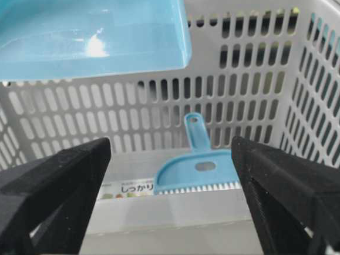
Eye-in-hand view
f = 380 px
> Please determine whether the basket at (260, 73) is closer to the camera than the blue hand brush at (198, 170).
nope
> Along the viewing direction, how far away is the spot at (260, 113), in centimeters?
52.6 centimeters
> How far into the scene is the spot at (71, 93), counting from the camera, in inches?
19.2 inches
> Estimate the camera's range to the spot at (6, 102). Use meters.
0.471 meters
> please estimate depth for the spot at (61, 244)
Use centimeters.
11.6 centimeters
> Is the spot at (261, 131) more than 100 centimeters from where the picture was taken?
nope
